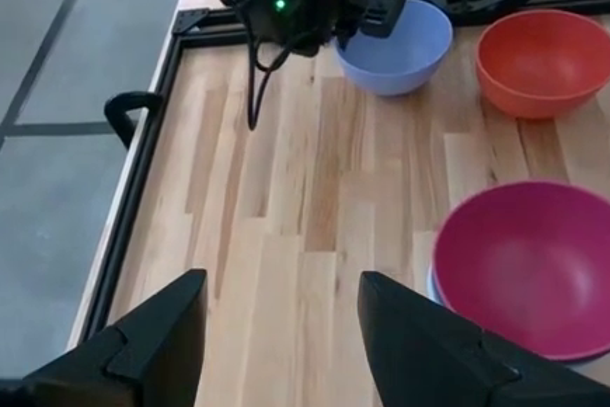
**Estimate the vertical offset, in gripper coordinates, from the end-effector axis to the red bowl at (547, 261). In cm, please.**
Down by 12.3 cm

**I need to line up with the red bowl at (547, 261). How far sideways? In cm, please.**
Right by 25.7 cm

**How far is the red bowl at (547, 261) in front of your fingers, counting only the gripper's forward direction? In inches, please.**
10.7 in

